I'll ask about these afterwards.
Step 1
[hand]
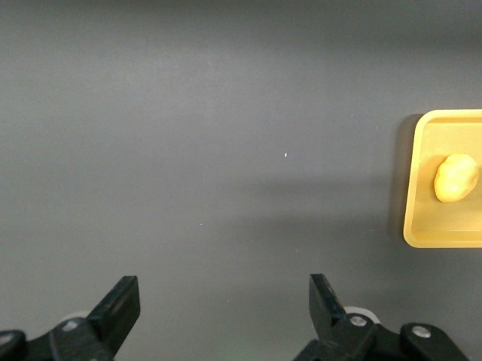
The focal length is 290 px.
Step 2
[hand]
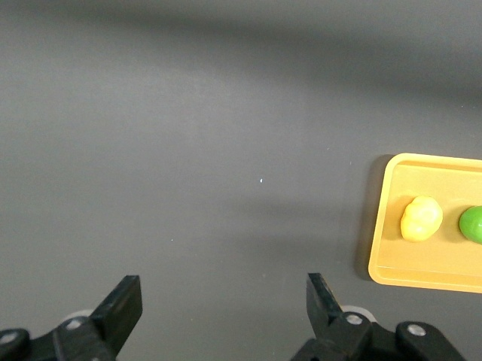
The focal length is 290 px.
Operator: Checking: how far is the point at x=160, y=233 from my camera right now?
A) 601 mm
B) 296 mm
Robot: A)
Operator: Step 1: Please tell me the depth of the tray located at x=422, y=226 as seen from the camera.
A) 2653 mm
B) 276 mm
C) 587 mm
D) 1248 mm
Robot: C)
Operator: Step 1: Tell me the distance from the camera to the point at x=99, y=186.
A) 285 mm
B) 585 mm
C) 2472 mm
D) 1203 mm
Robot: B)
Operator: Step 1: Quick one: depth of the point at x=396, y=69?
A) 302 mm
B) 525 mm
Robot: B)
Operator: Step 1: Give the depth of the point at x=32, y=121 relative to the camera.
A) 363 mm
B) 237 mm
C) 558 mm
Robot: C)
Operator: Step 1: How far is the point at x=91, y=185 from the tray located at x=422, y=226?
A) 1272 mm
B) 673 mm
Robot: B)
